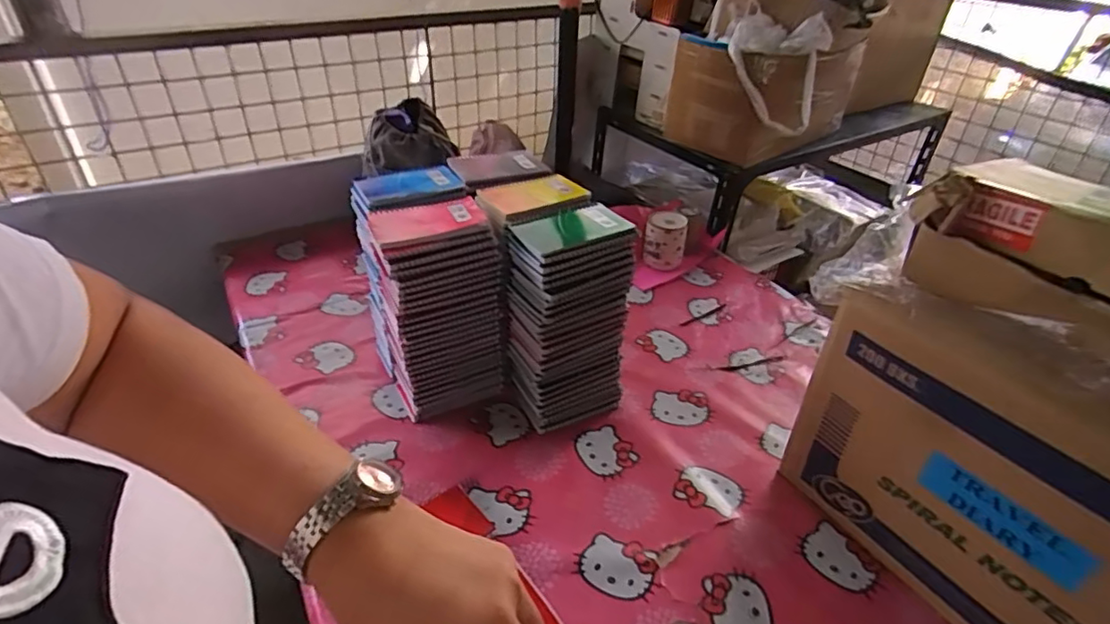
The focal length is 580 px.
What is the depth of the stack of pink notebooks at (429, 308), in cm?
78.9
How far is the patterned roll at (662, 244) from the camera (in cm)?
117.6
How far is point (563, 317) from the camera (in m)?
0.73
